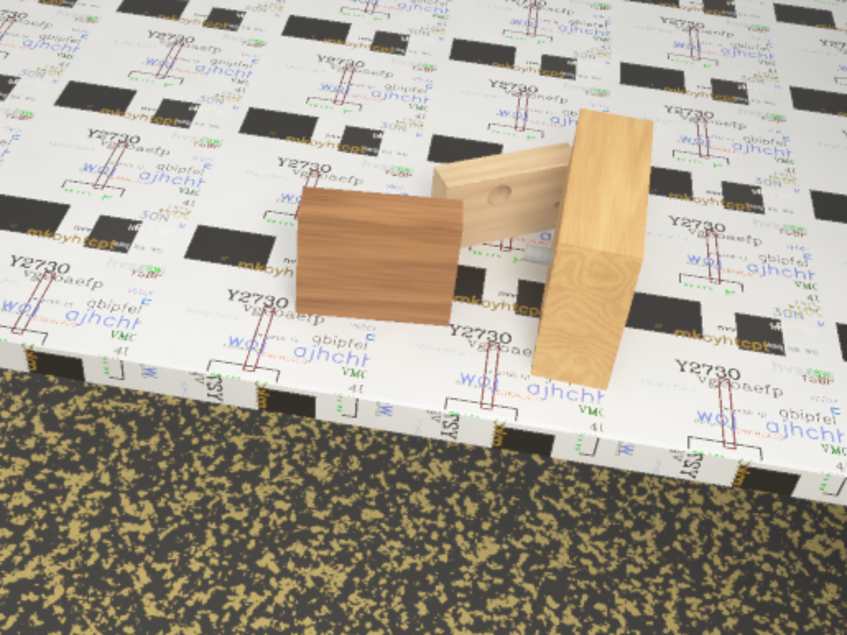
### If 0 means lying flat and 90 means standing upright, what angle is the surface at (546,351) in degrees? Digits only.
90

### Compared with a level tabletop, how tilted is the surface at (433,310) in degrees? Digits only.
90

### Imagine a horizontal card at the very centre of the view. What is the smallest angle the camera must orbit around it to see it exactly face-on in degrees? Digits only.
45

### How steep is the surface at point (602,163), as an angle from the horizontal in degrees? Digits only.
0

